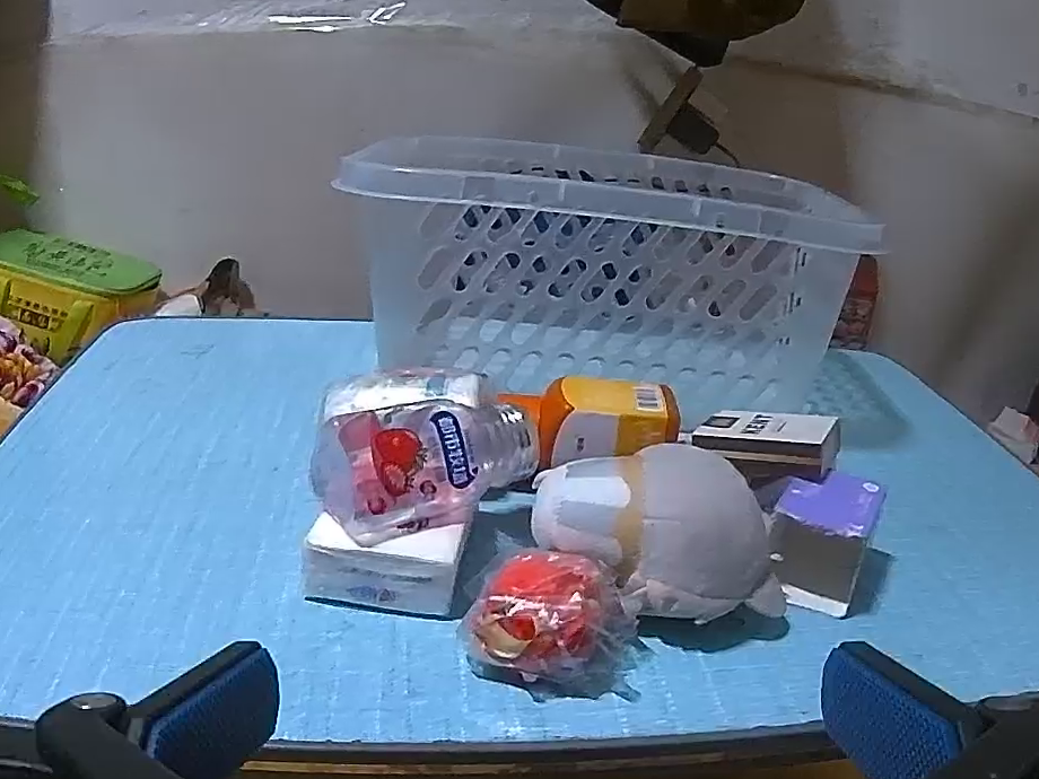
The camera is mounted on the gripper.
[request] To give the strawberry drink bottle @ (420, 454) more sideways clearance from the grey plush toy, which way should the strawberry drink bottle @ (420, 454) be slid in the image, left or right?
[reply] Left
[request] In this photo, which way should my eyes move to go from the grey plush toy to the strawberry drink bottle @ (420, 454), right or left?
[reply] Left
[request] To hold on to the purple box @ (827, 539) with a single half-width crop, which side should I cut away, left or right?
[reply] Left
